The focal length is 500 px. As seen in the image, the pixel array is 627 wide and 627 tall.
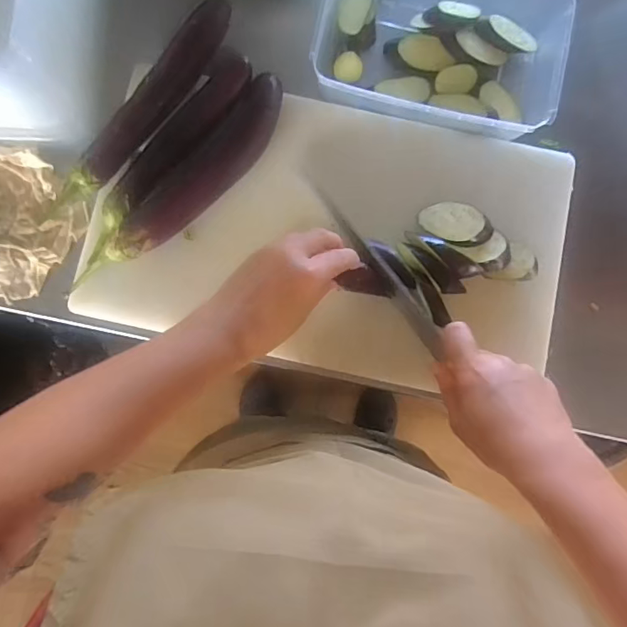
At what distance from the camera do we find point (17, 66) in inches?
12.62

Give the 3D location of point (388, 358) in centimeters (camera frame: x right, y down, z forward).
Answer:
(6.8, 3.8, 45.9)

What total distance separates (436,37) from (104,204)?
0.357 meters

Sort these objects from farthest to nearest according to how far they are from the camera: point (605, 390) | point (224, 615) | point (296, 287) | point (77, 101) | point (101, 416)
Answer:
point (605, 390) > point (77, 101) > point (296, 287) > point (101, 416) > point (224, 615)

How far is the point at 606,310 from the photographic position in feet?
1.668

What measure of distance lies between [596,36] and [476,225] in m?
0.281

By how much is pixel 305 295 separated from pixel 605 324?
1.092ft

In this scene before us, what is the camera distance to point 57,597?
0.668 feet

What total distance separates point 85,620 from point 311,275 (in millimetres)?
236

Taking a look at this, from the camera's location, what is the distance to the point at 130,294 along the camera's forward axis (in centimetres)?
45.8

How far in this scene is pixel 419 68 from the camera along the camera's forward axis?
18.57 inches

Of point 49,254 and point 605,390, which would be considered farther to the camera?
point 605,390

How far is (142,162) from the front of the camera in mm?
430

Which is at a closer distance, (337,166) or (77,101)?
(77,101)

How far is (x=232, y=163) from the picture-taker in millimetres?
451

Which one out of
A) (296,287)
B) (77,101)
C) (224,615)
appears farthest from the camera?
(77,101)

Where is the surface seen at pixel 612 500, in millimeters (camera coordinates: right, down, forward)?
(185, 113, 322)

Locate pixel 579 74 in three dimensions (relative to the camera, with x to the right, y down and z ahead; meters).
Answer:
(0.284, -0.259, 0.516)

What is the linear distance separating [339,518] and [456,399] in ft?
0.637

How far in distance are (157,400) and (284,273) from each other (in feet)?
0.398

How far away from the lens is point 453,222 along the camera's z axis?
444 millimetres

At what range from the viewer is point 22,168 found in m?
0.457
